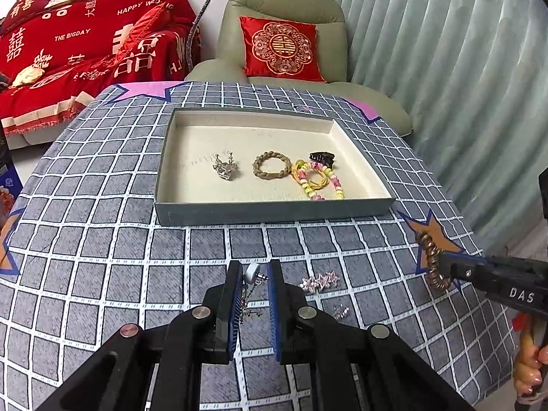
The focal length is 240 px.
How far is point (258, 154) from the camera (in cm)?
33.8
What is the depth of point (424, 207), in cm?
33.3
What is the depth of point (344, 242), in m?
0.253
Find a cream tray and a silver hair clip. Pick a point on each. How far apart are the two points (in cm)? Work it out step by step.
Cream tray: at (192, 195), depth ≈ 26.3 cm
Silver hair clip: at (224, 170), depth ≈ 28.9 cm
Gap across the image ≈ 4.7 cm
Depth gap = 28.9 − 26.3 = 2.6 cm
Straight-line distance = √(gap across the image² + depth gap²) = √(4.7² + 2.6²) = 5.4 cm
